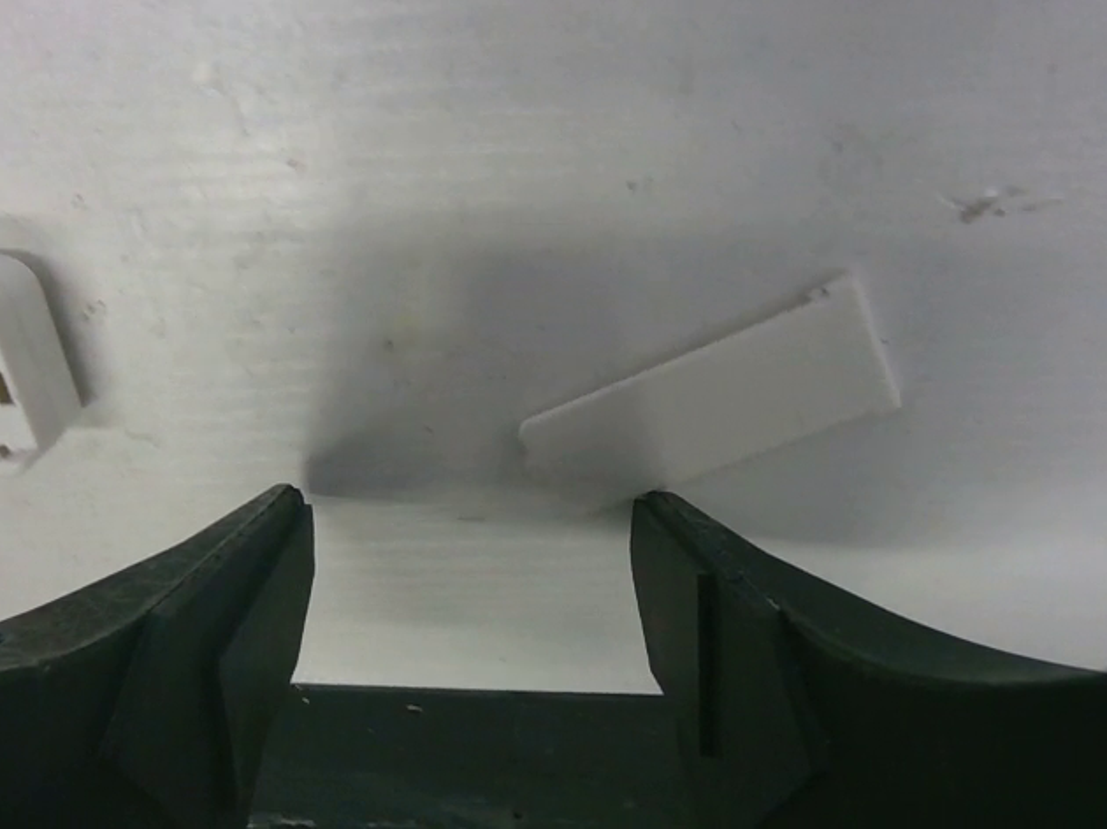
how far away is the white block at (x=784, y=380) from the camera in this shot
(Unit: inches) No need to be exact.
5 inches
